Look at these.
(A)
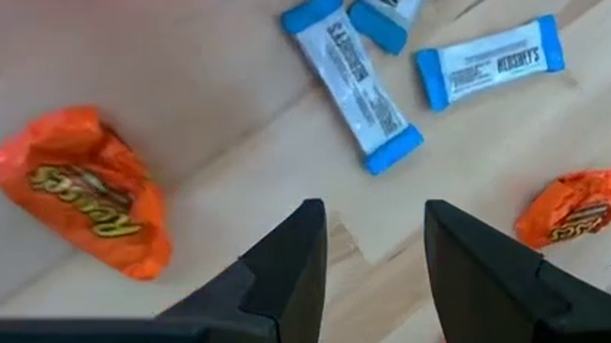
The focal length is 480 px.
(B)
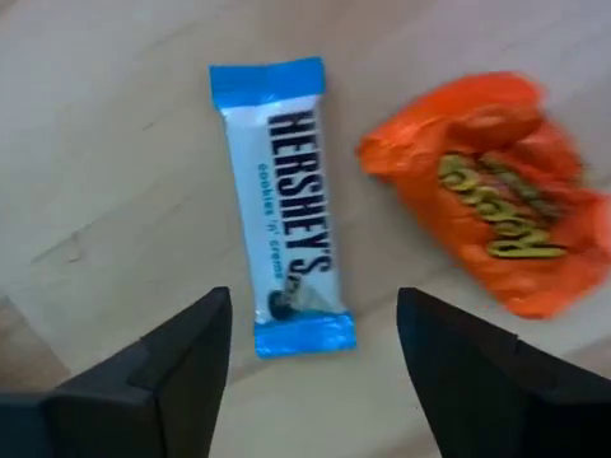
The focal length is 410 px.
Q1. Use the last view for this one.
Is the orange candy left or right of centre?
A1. Right

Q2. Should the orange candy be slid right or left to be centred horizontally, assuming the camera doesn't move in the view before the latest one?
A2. Right

